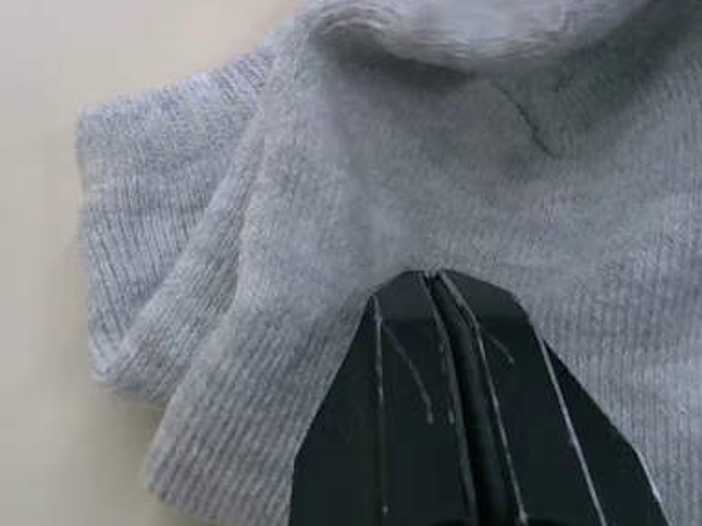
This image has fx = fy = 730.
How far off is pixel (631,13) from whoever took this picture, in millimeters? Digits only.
106
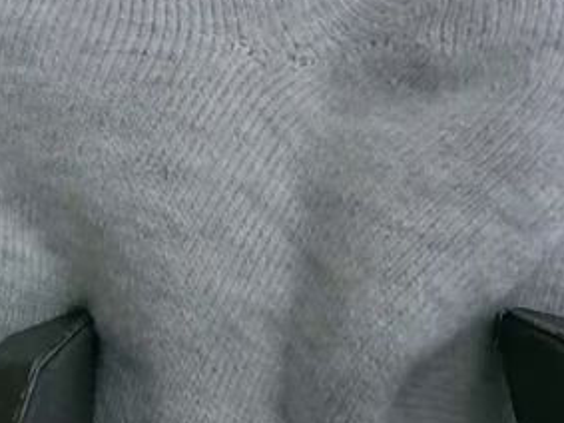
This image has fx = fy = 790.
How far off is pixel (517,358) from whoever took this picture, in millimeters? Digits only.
93
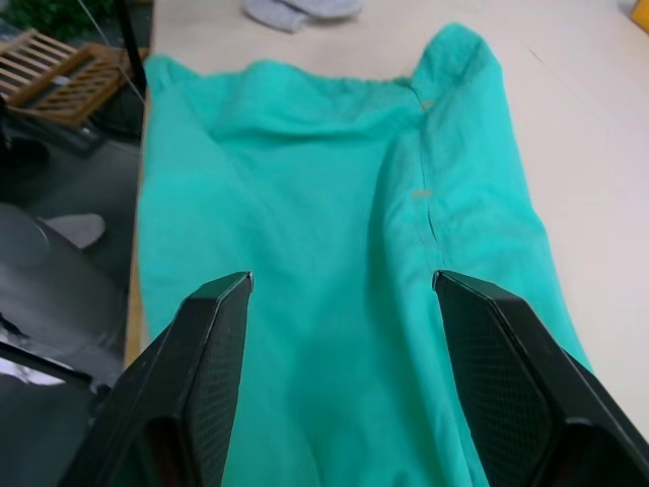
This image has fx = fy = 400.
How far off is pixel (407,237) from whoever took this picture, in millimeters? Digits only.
203
